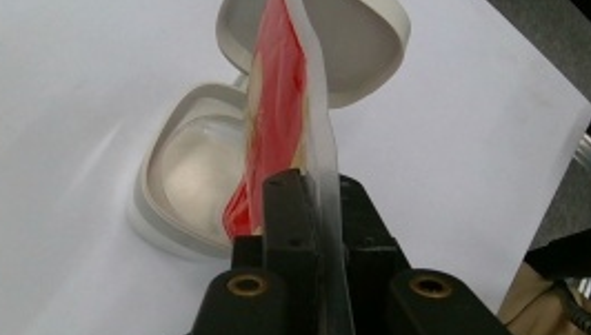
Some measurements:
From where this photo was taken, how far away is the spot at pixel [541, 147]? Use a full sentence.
Judging by eye, the spot at pixel [541, 147] is 0.442 meters from the camera.
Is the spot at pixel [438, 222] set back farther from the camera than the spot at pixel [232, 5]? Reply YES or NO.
YES.
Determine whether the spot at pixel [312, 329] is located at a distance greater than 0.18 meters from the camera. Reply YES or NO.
NO.
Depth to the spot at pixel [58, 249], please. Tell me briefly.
The depth of the spot at pixel [58, 249] is 0.278 meters.
